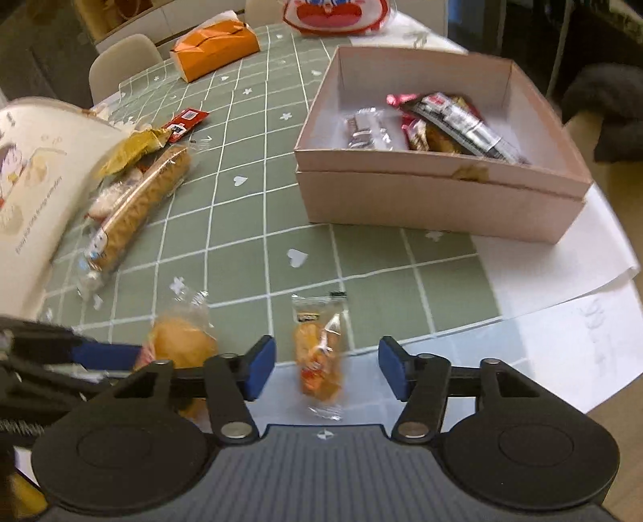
**How wide is the small snack at <320, 361>, for grasping purposes? [centimeters] Round it.**
3 cm

**Let me know the depth of the small snack at <320, 361>.
a: 16 cm
b: 27 cm**
a

